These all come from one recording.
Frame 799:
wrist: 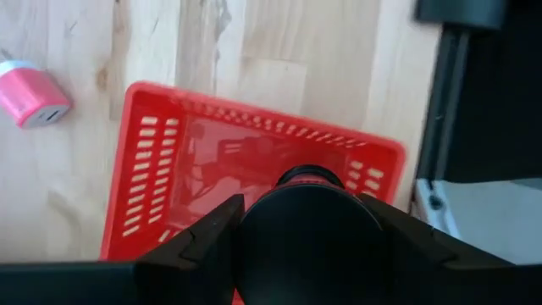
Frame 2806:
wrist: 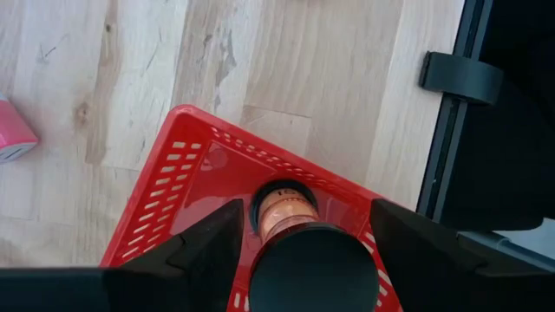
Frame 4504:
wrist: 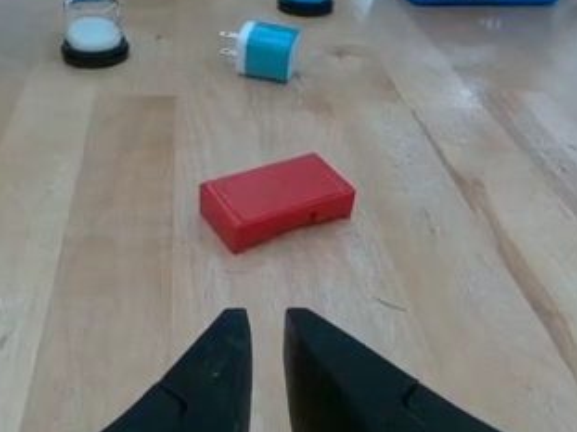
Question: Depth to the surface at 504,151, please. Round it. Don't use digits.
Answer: Thirty-four centimetres.

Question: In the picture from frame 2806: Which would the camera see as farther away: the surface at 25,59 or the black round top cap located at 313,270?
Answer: The surface at 25,59.

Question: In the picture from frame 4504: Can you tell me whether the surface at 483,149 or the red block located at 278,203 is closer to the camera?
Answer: The red block located at 278,203.

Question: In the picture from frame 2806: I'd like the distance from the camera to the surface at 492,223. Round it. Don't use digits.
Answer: Twenty-one centimetres.

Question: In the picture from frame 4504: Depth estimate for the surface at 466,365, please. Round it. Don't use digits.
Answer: Twenty-two centimetres.

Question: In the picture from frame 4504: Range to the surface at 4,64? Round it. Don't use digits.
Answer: Thirty-eight centimetres.

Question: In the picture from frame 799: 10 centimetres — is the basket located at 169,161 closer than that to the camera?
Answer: No.

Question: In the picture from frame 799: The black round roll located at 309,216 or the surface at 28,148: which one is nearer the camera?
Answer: The black round roll located at 309,216.

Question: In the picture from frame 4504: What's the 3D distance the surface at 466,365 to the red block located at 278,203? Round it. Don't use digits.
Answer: Ten centimetres.

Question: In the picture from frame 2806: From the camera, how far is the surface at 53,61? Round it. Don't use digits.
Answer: Seventeen centimetres.

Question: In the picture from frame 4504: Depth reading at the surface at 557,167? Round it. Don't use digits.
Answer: Thirty-three centimetres.

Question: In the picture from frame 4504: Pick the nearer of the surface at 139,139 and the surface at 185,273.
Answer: The surface at 185,273.

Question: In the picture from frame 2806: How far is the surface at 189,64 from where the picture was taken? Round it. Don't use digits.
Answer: Eighteen centimetres.

